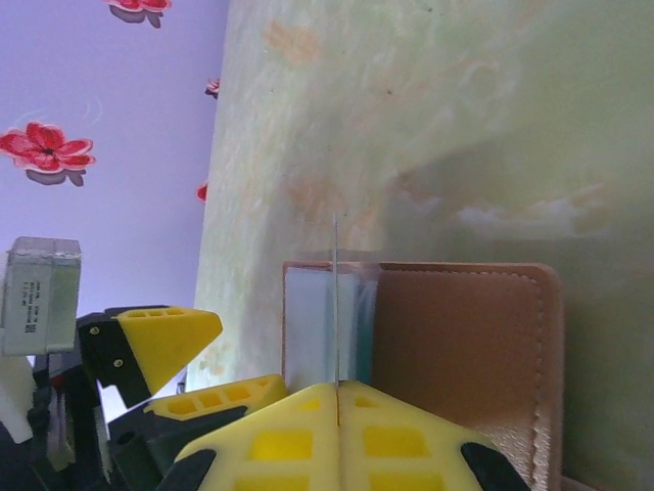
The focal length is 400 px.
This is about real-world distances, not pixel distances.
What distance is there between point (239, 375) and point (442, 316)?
0.827 ft

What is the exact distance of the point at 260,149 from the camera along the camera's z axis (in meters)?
0.33

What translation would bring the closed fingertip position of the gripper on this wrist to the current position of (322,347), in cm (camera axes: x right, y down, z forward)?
(-0.5, 0.2, 6.0)

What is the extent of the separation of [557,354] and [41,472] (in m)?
0.18

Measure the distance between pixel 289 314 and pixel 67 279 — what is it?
90mm

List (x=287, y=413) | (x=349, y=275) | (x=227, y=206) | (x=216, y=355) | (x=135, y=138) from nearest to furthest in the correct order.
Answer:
(x=287, y=413)
(x=349, y=275)
(x=216, y=355)
(x=227, y=206)
(x=135, y=138)

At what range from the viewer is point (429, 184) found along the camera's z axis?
0.13 meters

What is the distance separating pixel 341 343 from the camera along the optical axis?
0.443ft

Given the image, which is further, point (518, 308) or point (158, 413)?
point (158, 413)

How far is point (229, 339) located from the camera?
1.174ft

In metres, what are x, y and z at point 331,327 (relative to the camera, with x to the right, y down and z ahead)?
(0.001, 0.029, 0.143)

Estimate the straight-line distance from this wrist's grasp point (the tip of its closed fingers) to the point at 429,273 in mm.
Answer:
40

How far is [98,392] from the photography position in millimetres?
197

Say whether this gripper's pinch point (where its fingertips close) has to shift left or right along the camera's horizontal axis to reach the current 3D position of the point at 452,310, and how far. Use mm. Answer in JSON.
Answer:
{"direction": "right", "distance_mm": 28}

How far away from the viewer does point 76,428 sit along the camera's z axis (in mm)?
171

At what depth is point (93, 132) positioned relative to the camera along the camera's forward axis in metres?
0.60

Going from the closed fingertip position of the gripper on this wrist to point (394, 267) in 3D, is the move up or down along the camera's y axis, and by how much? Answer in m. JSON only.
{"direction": "up", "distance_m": 0.030}

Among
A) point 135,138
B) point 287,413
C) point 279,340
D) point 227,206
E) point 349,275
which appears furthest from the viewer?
point 135,138

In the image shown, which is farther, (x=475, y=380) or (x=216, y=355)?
(x=216, y=355)

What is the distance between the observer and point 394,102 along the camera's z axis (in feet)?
0.49

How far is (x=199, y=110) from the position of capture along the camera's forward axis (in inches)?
26.04

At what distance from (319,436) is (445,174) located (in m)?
0.09

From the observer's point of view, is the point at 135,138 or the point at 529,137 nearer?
the point at 529,137

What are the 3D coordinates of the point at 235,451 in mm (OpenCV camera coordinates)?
(-15, 33, 64)

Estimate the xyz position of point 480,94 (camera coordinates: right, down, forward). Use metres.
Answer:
(0.042, -0.042, 0.111)

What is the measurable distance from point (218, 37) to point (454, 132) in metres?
0.67

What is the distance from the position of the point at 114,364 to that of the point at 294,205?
0.14 m
